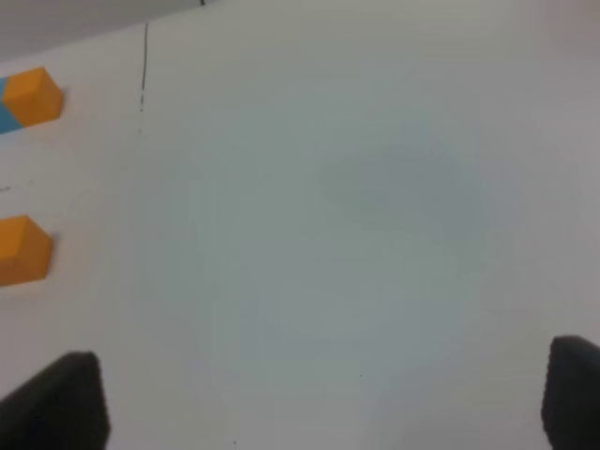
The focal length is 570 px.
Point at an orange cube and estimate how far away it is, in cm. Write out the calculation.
Location: (25, 247)
Opposite edges: (26, 216), (26, 281)
Size in the image = 281 − 216 = 65 px
True size ≈ 4.6 cm
Depth = focal length × true size ÷ size in the image = 570 × 4.6 ÷ 65 = 40.3 cm
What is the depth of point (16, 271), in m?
0.398
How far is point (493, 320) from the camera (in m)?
0.330
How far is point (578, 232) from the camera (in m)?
0.355
